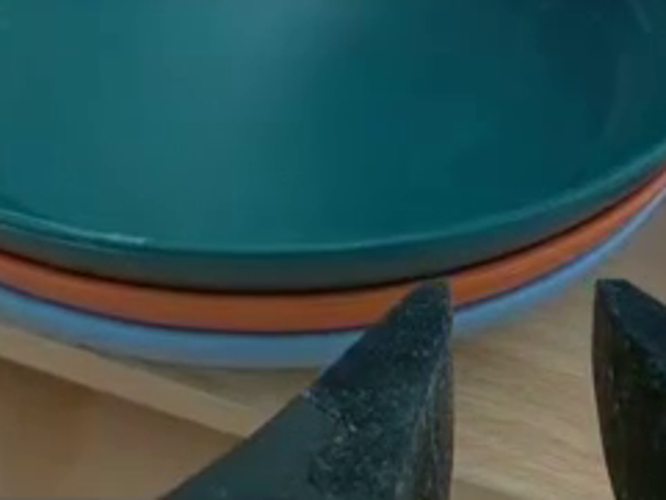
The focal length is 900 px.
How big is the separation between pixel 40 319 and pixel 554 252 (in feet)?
0.27

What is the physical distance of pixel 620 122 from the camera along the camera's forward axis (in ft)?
0.64

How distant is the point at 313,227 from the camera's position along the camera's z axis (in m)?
0.19

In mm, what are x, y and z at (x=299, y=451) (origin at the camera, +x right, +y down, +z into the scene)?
(-2, 15, 69)

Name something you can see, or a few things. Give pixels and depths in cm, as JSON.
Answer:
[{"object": "dark teal plate", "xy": [261, 17], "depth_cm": 23.6}]

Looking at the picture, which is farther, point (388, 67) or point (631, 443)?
point (388, 67)

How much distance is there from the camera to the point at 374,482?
6.4cm

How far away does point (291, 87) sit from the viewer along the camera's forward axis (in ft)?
0.72

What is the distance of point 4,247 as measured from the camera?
0.14m

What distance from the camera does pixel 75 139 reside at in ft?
0.67

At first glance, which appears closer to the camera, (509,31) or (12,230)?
(12,230)

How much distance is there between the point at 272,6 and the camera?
0.783ft

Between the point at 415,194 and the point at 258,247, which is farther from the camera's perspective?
the point at 415,194

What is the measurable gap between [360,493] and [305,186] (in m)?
0.14

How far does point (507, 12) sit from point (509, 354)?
0.327ft

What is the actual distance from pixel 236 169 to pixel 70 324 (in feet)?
0.21

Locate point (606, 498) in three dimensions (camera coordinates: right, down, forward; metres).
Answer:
(0.050, 0.045, 0.163)

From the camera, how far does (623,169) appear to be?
138mm
